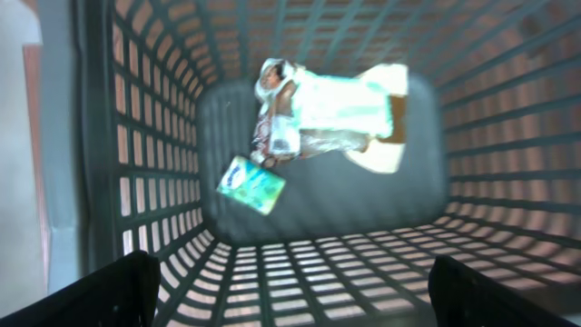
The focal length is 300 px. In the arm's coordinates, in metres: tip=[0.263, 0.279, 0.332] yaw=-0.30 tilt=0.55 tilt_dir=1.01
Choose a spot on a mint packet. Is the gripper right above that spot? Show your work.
Mint packet: at (251, 185)
Spot straight below the gripper: (255, 206)
Error right in the image ≈ -0.007 m
Error up in the image ≈ 0.026 m
Image right, in the arm's axes = (cos(yaw), sin(yaw)) = (cos(-0.30), sin(-0.30)) = (0.955, -0.296)
Image up, in the arm's axes = (-sin(yaw), cos(yaw)) = (0.296, 0.955)
Move = error right · image right + error up · image up = -0.007 · (0.955, -0.296) + 0.026 · (0.296, 0.955) = (0.001, 0.027) m
Target = tip + move = (0.263, 0.279) + (0.001, 0.027) = (0.264, 0.306) m
Length of the move = √(0.001² + 0.027²) = 0.027 m
Lined up (within 0.02 m)? 0.027 ≥ 0.02, so no
